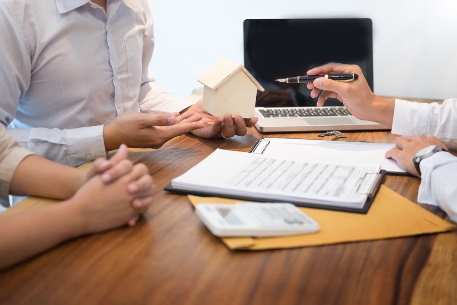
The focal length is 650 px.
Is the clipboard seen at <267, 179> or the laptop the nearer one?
the clipboard
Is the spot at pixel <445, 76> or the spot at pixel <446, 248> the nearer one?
the spot at pixel <446, 248>
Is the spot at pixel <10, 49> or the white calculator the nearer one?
the white calculator
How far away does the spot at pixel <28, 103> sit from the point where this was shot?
45.0 inches
